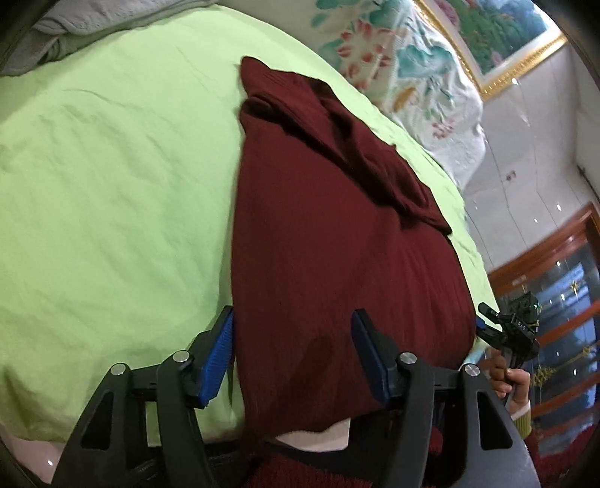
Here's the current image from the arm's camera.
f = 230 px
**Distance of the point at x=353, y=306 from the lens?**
17.2 centimeters

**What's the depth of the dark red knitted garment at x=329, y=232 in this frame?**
19.4 centimeters

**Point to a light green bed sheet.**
x=111, y=188

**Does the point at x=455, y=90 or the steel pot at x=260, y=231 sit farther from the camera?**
This photo doesn't show any steel pot.

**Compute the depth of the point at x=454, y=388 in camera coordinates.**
6.1 centimeters

